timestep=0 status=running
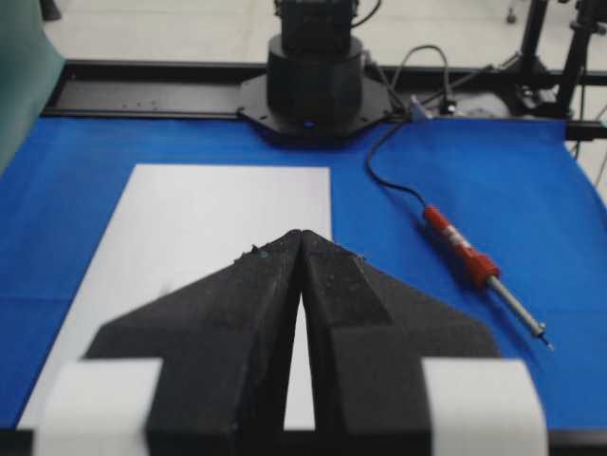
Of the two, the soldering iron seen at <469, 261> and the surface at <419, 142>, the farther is the surface at <419, 142>.
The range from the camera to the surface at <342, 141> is 0.747 m.
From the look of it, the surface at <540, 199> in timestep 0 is 0.652 m from the camera.
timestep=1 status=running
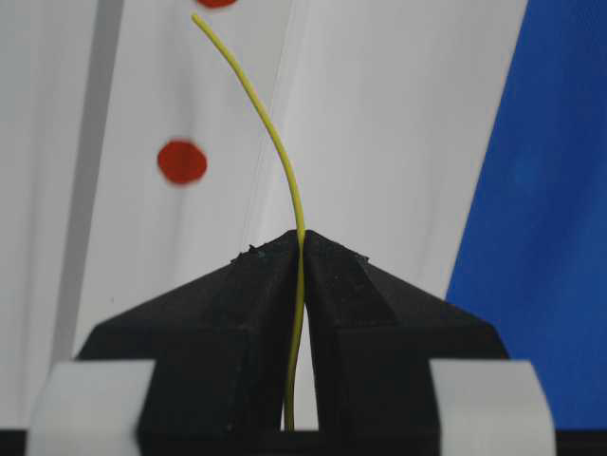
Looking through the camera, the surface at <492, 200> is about 0.247 m away.
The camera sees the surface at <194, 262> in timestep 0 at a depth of 0.554 m.
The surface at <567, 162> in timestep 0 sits 0.714 m from the camera.
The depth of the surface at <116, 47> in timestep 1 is 0.214 m.
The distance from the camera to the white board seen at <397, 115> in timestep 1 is 0.235 m.
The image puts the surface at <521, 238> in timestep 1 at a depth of 0.248 m.
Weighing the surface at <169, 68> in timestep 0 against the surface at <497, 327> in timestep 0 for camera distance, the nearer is the surface at <497, 327> in timestep 0.
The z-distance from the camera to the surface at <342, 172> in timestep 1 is 0.241 m.
